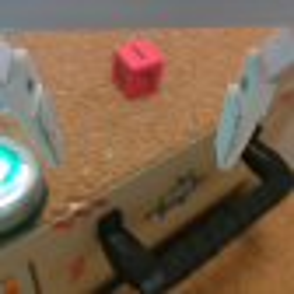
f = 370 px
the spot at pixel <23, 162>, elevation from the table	1.4 in
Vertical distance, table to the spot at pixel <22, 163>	1.4 in
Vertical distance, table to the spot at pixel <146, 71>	1.1 in
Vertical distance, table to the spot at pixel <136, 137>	0.0 in
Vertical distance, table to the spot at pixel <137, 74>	1.1 in
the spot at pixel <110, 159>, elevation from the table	0.0 in
